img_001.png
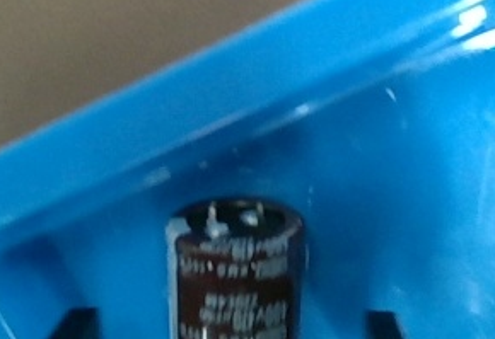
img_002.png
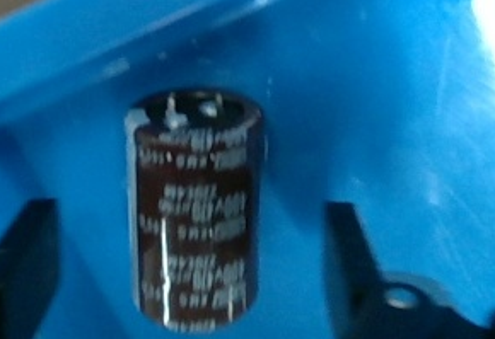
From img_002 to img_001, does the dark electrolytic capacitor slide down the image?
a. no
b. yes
b

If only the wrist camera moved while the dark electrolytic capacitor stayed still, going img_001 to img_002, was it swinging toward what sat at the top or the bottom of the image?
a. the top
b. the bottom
b

